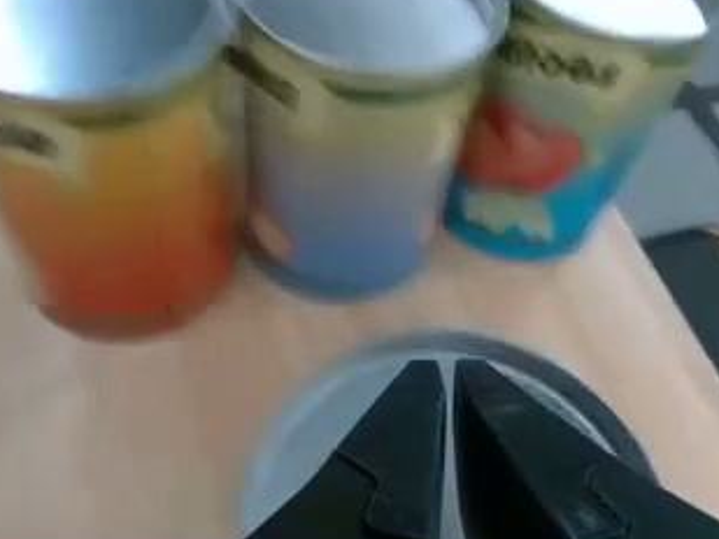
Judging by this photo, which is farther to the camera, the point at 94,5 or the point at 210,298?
the point at 210,298

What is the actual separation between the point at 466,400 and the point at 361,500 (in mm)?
29

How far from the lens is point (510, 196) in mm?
241

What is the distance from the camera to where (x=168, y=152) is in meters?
0.176

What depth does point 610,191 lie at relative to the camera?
9.62 inches

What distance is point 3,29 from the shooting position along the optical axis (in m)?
0.163

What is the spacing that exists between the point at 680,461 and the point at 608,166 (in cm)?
9.3

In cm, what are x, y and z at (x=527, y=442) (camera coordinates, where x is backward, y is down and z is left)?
(-7.8, 1.8, -1.7)

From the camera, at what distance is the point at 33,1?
0.169 m

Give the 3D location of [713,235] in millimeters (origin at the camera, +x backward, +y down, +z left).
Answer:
(-1531, -69, -726)

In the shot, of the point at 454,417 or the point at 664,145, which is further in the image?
the point at 664,145

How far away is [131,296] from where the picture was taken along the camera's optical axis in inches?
8.43

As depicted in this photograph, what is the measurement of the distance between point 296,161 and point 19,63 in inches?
2.65

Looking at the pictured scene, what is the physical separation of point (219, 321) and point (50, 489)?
16.6cm

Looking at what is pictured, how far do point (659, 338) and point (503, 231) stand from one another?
0.212 feet

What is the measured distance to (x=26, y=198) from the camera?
0.179 meters

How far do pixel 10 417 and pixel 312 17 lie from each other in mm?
274

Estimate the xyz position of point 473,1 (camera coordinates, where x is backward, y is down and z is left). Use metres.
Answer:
(-0.191, -0.068, -0.029)

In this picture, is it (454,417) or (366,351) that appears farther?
(366,351)

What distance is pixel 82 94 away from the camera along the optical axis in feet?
0.513

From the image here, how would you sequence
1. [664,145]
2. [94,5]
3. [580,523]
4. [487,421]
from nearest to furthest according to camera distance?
[580,523]
[487,421]
[94,5]
[664,145]

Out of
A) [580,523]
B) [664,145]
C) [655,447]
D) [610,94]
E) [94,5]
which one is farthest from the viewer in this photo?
[664,145]

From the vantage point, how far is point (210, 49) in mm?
169
